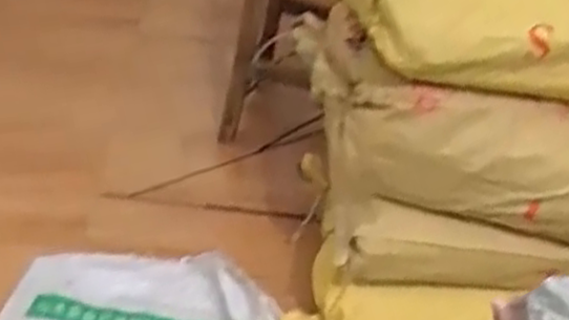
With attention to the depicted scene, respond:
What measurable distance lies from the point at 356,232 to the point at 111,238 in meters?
0.631

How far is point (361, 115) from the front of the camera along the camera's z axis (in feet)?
3.818

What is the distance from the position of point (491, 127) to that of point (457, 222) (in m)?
0.160

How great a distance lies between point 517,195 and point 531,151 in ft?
0.231

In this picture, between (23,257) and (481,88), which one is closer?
(481,88)

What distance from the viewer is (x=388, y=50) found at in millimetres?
1028

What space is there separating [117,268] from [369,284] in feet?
1.702

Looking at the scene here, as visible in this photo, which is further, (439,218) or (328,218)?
(328,218)

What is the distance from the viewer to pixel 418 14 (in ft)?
3.351

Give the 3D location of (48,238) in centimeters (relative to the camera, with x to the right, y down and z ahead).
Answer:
(-47.5, 15.9, 164.1)

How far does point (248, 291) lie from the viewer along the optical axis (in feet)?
4.644

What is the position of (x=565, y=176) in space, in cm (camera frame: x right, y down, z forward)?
(39.9, 2.4, 113.7)

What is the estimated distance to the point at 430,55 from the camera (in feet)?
3.445

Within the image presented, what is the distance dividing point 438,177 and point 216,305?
0.492 metres

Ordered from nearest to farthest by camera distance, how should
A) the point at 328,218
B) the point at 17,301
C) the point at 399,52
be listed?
the point at 399,52
the point at 17,301
the point at 328,218

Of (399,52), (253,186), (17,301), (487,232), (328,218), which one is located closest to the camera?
(399,52)

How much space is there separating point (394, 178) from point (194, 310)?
18.59 inches

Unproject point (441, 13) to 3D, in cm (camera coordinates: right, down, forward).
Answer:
(20.0, -18.7, 102.6)

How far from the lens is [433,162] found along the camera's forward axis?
1158mm

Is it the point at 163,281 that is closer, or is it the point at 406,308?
the point at 406,308

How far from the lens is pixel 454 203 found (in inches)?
46.52

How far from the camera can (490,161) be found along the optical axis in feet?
3.739

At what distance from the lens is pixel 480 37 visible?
3.454ft
